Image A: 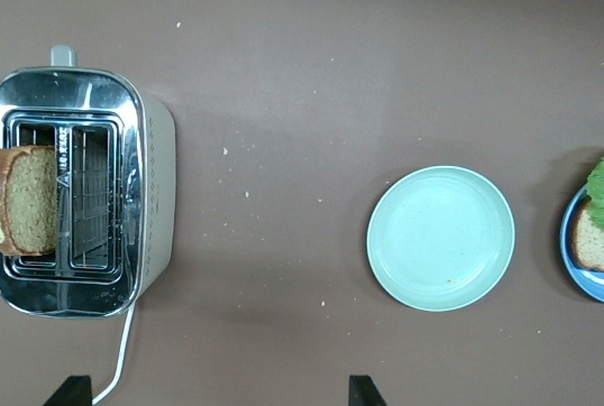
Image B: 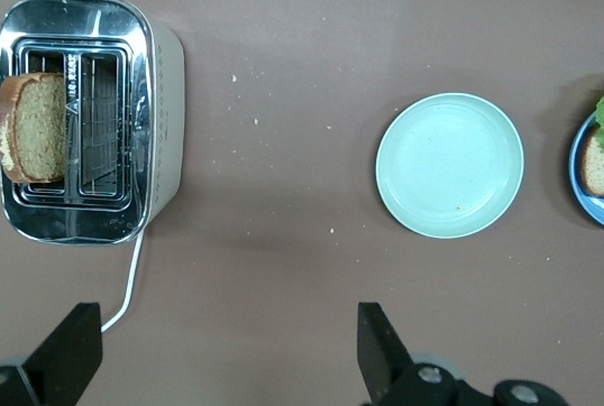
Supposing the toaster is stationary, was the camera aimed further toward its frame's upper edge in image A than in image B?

yes

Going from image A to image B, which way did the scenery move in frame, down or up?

up

